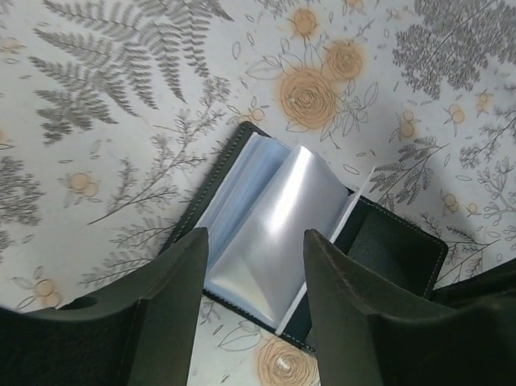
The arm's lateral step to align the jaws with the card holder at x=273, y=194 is 0.9 cm to the right.
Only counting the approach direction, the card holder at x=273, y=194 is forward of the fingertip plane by 5.2 cm.
